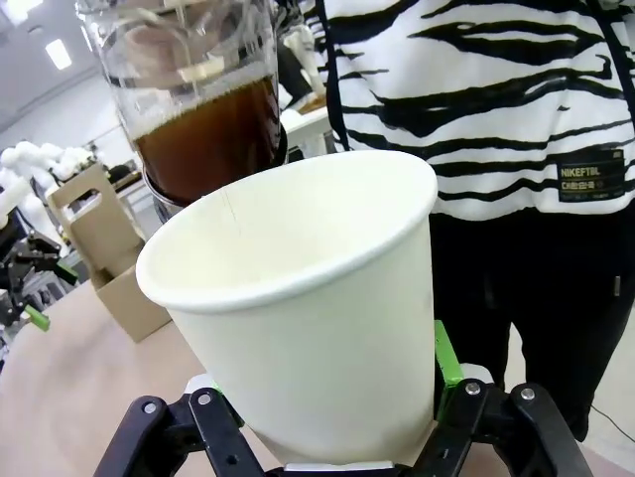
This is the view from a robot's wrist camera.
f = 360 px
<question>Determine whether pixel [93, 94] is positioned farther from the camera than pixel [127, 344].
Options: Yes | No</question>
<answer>Yes</answer>
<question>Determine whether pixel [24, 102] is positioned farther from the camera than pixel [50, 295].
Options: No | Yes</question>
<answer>Yes</answer>
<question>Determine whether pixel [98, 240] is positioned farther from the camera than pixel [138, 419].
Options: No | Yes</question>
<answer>Yes</answer>
